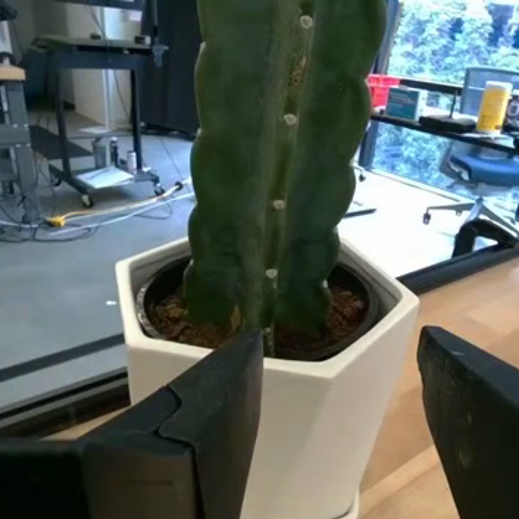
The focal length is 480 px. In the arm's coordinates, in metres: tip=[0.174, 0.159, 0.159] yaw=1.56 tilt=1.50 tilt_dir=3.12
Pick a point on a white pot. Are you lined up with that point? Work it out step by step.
White pot: at (325, 397)
Spot straight below the gripper: below the picture
Gap right in the picture ≈ 0.008 m
Gap up in the picture ≈ 0.044 m
Picture right, in the arm's axes = (cos(yaw), sin(yaw)) = (cos(1.56), sin(1.56)) = (0.011, 1.000)
Picture up, in the arm's axes = (-sin(yaw), cos(yaw)) = (-1.000, 0.011)
Move = gap right × picture right + gap up × picture up = 0.008 × (0.011, 1.000) + 0.044 × (-1.000, 0.011) = (-0.044, 0.008) m
Goal = tip + move = (0.174, 0.159) + (-0.044, 0.008) = (0.130, 0.167) m
Length of the move = √((-0.044)² + 0.008²) = 0.045 m
Lined up (within 0.02 m)? 0.045 ≥ 0.02, so no
